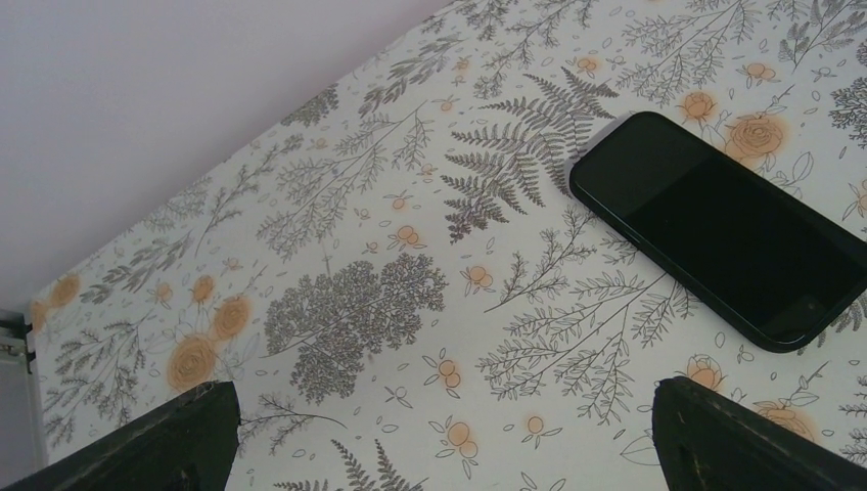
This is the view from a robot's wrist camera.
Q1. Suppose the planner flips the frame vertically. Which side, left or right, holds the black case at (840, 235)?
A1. Right.

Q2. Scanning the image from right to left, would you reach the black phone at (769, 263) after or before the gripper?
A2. Before.

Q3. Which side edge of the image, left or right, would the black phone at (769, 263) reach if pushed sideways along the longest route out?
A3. Left.

